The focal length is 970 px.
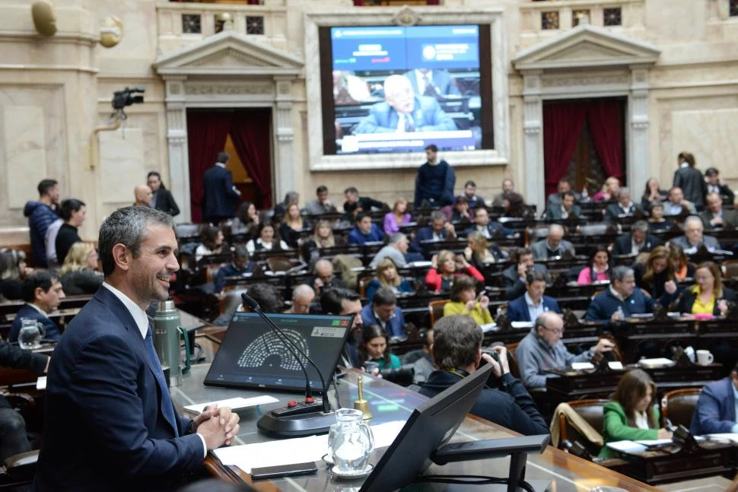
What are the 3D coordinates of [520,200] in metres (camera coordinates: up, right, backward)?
(0.69, 2.30, -14.65)

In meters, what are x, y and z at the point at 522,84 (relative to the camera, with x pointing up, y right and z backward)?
(2.79, 2.64, -16.61)

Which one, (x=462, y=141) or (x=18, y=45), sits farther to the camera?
(x=462, y=141)

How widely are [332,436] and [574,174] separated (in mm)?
15687

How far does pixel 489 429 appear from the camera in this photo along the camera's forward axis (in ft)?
9.30

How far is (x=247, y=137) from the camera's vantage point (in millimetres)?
16234

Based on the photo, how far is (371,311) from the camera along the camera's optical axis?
25.6 feet

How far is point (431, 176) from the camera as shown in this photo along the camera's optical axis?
14.4m

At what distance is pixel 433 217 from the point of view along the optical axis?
11906mm

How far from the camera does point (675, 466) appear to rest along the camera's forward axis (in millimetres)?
4977

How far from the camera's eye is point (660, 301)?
943cm

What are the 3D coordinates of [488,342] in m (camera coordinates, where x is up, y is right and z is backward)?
(-0.75, 0.92, -7.50)

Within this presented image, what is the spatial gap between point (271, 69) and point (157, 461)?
1349cm

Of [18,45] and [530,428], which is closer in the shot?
[530,428]

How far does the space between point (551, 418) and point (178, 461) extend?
4874mm

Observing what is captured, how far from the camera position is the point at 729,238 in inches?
464

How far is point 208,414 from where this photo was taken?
2.69 m

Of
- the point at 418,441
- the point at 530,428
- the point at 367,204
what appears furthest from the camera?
the point at 367,204

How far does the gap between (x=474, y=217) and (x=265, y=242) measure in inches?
125

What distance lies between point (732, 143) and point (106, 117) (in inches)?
408

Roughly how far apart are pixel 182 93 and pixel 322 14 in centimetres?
265

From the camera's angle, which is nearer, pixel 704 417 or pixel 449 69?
pixel 704 417

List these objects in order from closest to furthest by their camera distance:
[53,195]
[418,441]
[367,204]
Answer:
[418,441], [53,195], [367,204]
